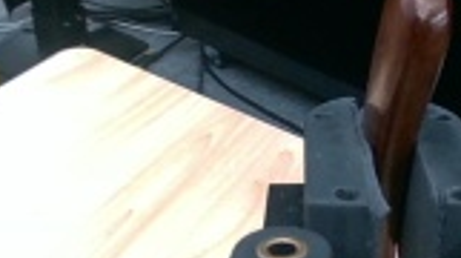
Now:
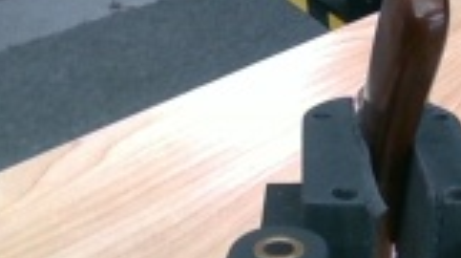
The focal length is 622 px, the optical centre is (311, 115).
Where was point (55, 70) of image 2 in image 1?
out of view
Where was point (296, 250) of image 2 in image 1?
on the gripper
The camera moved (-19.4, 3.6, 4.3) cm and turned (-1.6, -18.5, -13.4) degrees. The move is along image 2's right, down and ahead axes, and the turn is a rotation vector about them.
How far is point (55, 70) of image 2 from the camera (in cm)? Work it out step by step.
Same point in image 1: out of view, so can't triangulate
Depth ≈ 129.3 cm
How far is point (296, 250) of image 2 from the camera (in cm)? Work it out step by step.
Same point in image 1: it moves with the camera, so can't triangulate
Depth ≈ 7.2 cm
